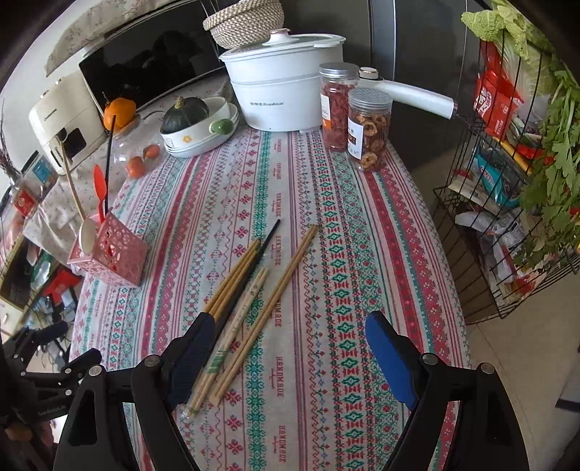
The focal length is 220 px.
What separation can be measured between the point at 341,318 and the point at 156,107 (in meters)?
0.668

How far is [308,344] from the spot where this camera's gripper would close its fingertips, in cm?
9.2

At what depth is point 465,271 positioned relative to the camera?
356 mm

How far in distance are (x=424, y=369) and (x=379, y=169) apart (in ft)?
1.011

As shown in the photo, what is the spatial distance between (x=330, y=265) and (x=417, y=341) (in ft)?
0.411

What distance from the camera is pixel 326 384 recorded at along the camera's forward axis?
0.182 meters

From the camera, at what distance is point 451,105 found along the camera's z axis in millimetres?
230

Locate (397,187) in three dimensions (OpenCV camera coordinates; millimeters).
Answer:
(153, -98, 286)

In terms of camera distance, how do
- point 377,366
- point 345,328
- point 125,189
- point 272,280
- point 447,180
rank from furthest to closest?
point 125,189
point 447,180
point 272,280
point 345,328
point 377,366

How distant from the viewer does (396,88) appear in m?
0.261

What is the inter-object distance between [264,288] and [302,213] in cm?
10.9

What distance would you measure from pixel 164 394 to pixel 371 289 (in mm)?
209

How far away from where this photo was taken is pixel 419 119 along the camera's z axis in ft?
1.700

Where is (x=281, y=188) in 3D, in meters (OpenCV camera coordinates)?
(-0.015, -0.096, 0.313)

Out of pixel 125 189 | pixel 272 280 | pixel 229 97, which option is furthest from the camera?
pixel 229 97

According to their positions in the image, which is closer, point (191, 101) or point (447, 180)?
point (191, 101)

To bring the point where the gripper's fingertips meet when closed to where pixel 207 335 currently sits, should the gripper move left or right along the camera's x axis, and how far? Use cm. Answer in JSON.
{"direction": "left", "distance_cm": 4.4}

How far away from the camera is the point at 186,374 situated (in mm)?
74

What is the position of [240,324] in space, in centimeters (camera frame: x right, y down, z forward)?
(-5.4, 7.3, 22.1)

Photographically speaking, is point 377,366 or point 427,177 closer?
point 377,366

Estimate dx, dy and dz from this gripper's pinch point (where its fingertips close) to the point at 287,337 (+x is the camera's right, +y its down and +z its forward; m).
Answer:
(-0.005, 0.045, 0.082)

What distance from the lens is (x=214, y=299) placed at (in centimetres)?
23.8

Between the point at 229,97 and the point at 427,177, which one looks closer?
the point at 229,97

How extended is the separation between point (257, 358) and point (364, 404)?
0.371 feet

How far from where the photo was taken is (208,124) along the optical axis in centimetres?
33.7

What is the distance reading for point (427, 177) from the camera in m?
0.672

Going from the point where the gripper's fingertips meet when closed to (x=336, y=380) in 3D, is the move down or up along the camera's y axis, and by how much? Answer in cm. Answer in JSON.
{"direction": "down", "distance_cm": 8.1}
